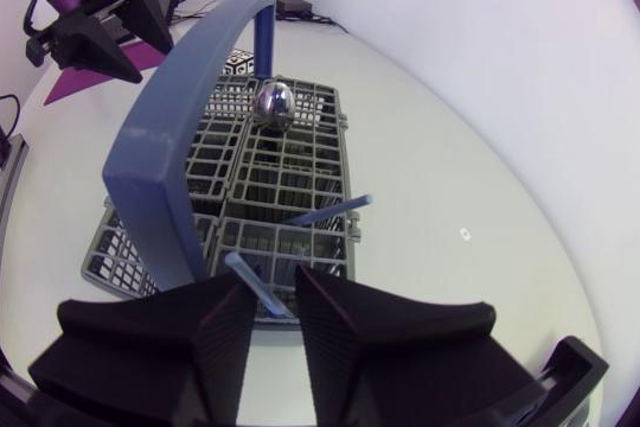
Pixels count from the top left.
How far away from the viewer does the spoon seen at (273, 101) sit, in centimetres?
Depth: 18.2 centimetres.
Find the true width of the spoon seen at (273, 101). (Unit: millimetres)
Something like 30 millimetres.
